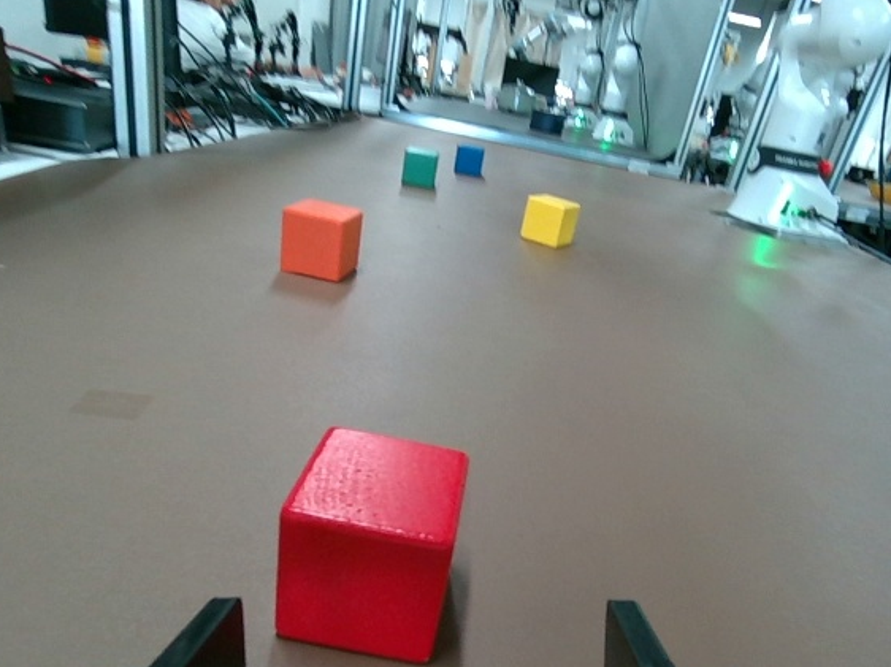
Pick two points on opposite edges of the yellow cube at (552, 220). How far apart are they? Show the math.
True size ≈ 6.1 cm
Endpoints: (525, 215), (575, 226)
Size in the image = √((575 - 525)² + (226 - 215)²) = 51 px
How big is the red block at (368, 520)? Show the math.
True size ≈ 6.5 cm
Endpoints: (346, 648), (384, 436)
Size in the image = √((384 - 346)² + (648 - 436)²) = 215 px
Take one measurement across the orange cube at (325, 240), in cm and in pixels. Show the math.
True size ≈ 5.9 cm
Endpoints: (282, 236), (359, 244)
Size in the image = √((359 - 282)² + (244 - 236)²) = 77 px
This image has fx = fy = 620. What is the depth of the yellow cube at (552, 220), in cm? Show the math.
Distance from the camera = focal length × true size / size in the image = 620 × 6.1 / 51 = 74.2 cm
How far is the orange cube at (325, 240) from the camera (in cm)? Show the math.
Distance from the camera = focal length × true size / size in the image = 620 × 5.9 / 77 = 47.5 cm
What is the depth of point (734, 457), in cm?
34.2
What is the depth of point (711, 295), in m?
0.665
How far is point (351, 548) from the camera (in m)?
0.168
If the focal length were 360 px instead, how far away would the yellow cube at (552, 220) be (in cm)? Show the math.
Distance from the camera = focal length × true size / size in the image = 360 × 6.1 / 51 = 43.1 cm
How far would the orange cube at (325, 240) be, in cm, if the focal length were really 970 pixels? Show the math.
Distance from the camera = focal length × true size / size in the image = 970 × 5.9 / 77 = 74.3 cm
